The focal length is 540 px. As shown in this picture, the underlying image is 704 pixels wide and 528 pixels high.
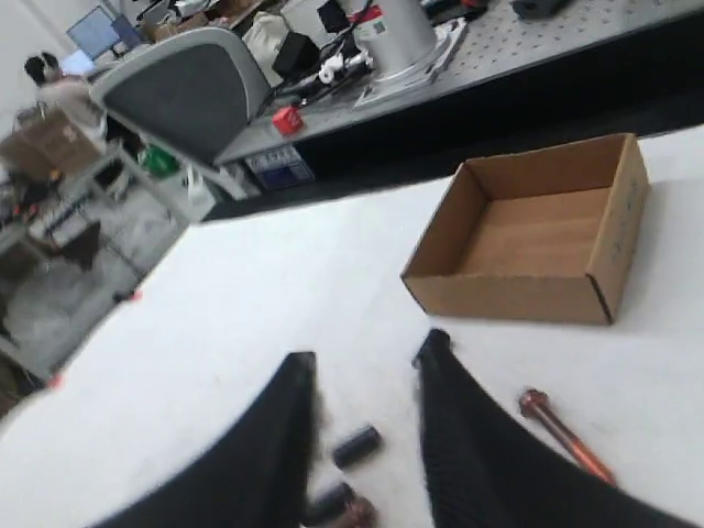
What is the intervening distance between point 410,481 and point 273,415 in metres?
0.244

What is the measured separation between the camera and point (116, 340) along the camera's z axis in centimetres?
53.2

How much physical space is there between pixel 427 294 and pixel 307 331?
0.109m

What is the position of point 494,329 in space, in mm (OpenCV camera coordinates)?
(90, 57, 350)

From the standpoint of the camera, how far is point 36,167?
2.209m

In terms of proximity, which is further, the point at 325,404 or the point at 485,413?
the point at 325,404

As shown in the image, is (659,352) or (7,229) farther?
(7,229)

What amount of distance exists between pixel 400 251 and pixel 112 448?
27.6cm

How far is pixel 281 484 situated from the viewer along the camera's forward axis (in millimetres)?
83

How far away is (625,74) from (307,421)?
485mm

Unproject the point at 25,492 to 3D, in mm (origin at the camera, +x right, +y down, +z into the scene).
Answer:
(-266, 202, 437)

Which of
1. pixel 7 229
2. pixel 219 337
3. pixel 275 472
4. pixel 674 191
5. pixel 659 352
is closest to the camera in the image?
pixel 275 472

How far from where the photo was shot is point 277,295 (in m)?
0.469

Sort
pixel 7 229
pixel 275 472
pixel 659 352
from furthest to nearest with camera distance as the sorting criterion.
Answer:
pixel 7 229 > pixel 659 352 > pixel 275 472

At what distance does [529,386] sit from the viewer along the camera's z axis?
0.314 m

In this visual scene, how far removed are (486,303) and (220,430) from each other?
0.211 meters

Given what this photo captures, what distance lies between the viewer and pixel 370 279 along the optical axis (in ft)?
1.418

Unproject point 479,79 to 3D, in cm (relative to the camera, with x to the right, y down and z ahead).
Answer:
(12.4, -16.2, 54.6)

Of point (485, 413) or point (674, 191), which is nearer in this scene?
point (485, 413)

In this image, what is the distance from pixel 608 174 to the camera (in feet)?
1.255

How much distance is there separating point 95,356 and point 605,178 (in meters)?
0.479

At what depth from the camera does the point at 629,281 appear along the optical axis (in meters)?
0.331

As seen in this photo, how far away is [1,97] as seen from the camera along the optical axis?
3.101 meters
